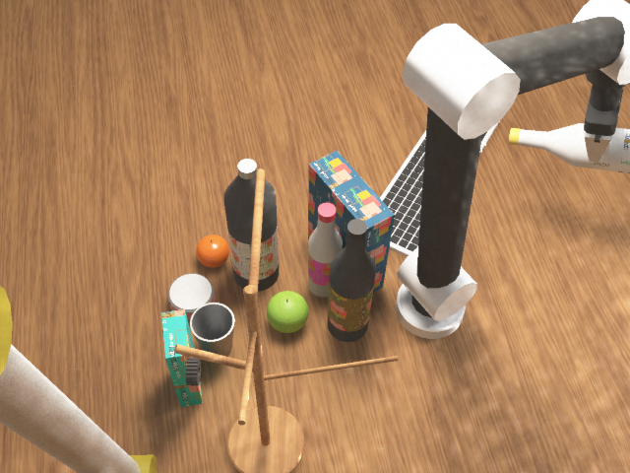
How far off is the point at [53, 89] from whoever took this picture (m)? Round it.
1.8 m
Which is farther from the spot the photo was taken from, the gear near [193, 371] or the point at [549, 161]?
the point at [549, 161]
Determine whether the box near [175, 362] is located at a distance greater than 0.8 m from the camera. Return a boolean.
true
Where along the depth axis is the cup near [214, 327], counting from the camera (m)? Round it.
1.4 m
